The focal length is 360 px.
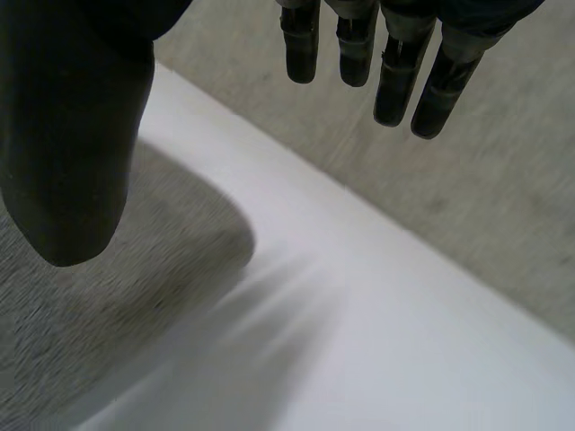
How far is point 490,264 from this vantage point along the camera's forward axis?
0.594 m

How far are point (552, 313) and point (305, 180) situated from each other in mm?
454

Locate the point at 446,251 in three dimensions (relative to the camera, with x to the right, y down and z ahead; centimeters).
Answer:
(28.7, 6.9, 62.2)

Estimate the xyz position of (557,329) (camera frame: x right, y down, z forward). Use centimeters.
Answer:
(43.9, 18.9, 56.4)

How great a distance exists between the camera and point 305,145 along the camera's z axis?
28.00 inches

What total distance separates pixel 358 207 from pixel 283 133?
0.752 feet

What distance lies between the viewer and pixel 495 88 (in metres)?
0.546

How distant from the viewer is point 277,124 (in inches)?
28.81

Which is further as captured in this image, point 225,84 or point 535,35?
point 225,84

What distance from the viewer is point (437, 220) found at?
621mm

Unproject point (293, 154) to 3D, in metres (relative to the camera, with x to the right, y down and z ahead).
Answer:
(0.018, -0.116, 0.713)

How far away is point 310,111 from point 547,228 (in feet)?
1.471

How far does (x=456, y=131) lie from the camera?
58.3 cm

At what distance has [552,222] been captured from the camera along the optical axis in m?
0.543

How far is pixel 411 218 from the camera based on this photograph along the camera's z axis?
0.641m

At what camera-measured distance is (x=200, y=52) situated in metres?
0.788

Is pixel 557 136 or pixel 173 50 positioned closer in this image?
pixel 557 136

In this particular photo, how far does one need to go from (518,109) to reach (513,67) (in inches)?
2.51

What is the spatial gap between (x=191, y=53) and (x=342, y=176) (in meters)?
0.449

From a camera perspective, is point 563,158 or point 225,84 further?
point 225,84

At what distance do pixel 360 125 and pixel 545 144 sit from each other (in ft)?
0.947
